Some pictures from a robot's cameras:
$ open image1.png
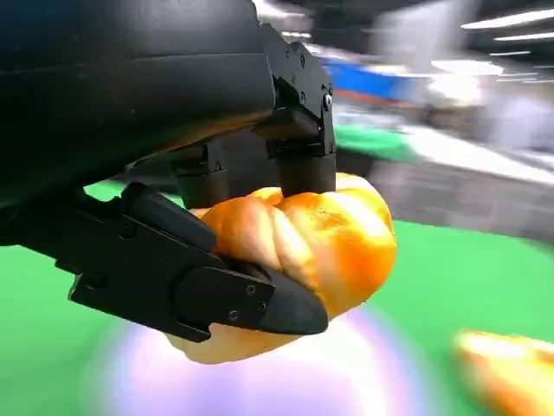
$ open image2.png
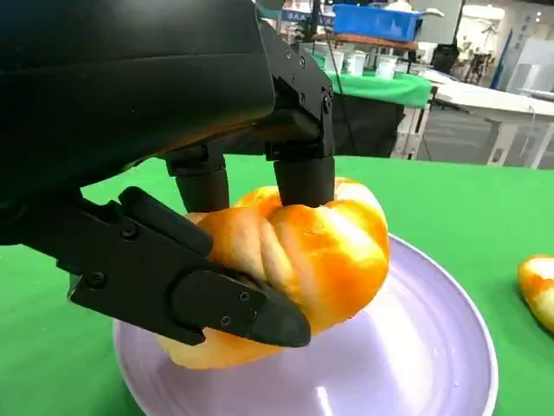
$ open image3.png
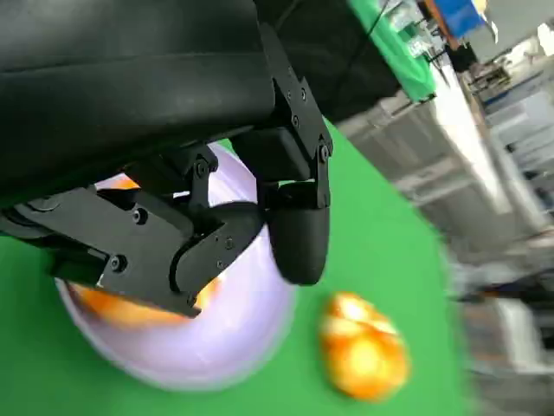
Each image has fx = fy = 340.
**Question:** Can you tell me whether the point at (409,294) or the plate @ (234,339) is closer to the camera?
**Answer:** The plate @ (234,339)

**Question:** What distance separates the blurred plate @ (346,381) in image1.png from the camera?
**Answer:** 0.238 m

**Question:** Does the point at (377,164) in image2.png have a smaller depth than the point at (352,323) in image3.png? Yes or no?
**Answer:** No

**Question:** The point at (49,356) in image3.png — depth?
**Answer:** 0.189 m

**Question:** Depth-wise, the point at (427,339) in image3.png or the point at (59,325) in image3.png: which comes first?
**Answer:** The point at (59,325) in image3.png

